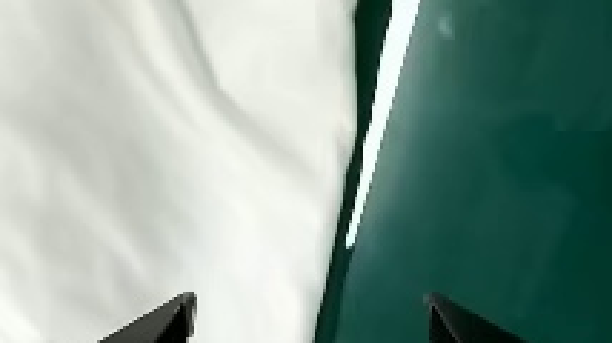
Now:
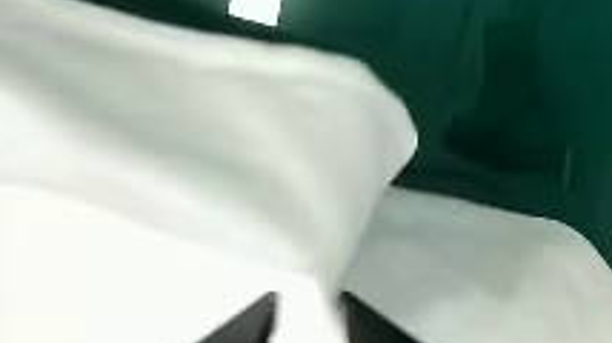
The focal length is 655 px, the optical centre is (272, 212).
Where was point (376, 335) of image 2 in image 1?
on the gripper
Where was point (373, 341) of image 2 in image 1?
on the gripper
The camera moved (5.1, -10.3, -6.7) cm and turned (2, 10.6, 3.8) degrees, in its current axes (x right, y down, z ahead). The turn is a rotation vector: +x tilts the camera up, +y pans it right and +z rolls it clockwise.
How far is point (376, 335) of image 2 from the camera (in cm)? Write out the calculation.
In image 1: it moves with the camera, so can't triangulate
Estimated depth ≈ 13.6 cm
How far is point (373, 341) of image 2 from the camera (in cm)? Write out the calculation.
In image 1: it moves with the camera, so can't triangulate
Estimated depth ≈ 13.3 cm
